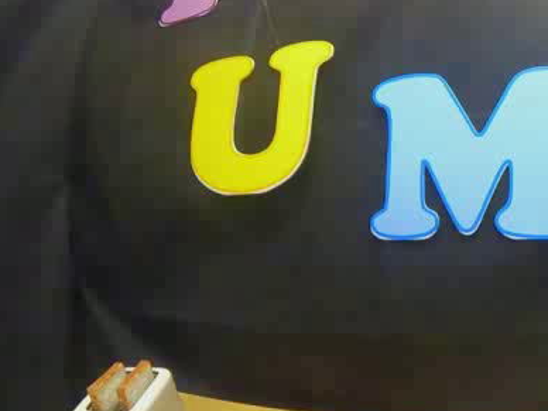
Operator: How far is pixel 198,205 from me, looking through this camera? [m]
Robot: 0.835 metres.
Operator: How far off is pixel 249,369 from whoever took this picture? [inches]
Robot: 31.8 inches.
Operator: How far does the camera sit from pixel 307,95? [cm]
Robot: 72.9 centimetres.
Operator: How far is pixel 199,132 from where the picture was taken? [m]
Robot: 0.831 metres.
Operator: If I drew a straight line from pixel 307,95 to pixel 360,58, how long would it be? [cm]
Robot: 10.6 centimetres.
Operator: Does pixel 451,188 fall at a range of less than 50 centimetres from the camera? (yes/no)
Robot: No.
